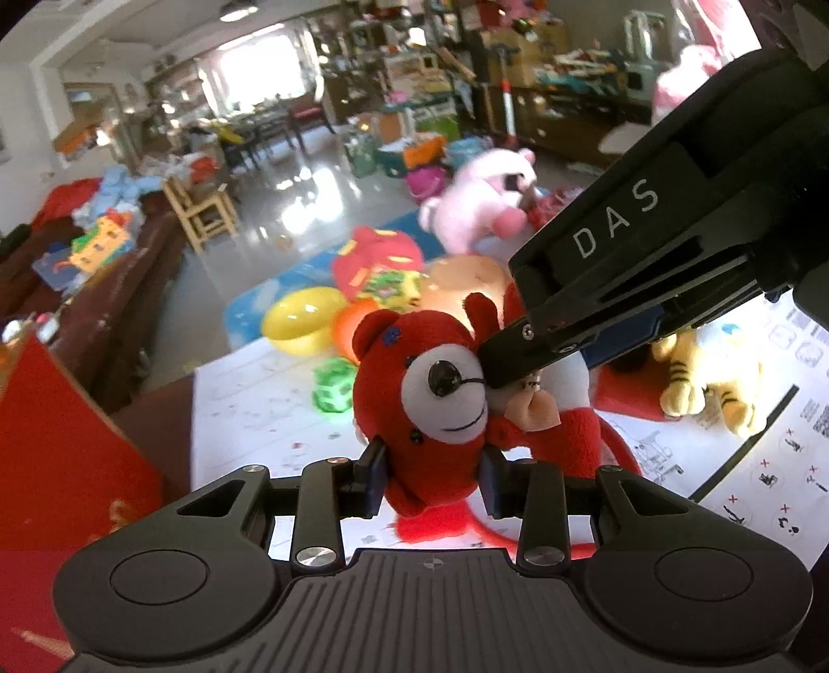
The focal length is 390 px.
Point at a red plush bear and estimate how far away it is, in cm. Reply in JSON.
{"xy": [415, 382], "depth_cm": 13.2}
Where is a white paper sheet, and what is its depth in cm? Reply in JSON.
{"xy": [249, 414], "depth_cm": 37.7}
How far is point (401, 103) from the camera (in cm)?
241.9
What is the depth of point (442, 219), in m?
0.431
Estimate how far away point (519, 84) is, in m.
1.775
